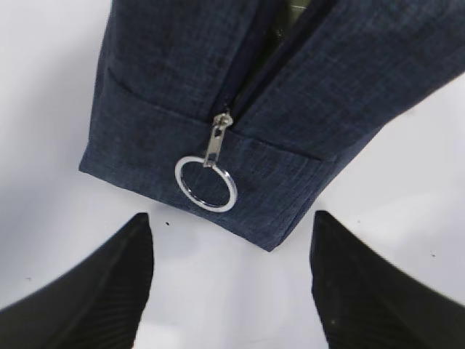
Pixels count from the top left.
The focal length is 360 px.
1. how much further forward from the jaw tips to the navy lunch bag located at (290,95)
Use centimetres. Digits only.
2.2
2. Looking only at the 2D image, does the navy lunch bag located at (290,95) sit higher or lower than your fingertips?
higher
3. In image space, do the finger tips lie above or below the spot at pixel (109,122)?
below
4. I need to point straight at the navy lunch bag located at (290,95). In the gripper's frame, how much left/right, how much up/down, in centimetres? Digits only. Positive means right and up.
+2.1, +4.3
